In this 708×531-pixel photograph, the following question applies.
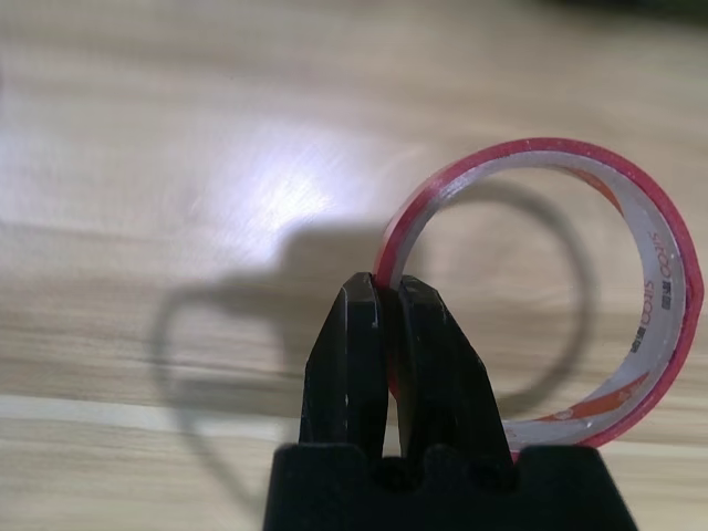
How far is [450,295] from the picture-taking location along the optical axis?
0.164m

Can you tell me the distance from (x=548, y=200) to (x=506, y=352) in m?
0.060

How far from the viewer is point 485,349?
16.5 centimetres

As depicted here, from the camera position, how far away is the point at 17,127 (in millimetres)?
151

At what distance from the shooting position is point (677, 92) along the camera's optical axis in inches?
6.83

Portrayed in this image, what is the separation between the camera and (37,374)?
15.0 centimetres

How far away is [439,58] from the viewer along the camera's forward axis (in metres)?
0.164

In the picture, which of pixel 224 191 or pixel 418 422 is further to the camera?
pixel 224 191

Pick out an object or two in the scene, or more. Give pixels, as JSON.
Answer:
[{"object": "thin red tape ring", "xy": [654, 267]}]

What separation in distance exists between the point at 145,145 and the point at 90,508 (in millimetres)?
128

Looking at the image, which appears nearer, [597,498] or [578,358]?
[597,498]

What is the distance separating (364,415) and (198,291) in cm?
9.6

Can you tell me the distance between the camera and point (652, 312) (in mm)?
142

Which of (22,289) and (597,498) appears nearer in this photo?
(597,498)

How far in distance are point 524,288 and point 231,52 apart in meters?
0.139

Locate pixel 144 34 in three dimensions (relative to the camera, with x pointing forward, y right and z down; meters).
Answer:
(0.155, -0.073, -0.082)

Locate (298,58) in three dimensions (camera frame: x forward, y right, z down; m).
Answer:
(0.159, -0.019, -0.076)

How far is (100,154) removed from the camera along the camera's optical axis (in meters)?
0.154
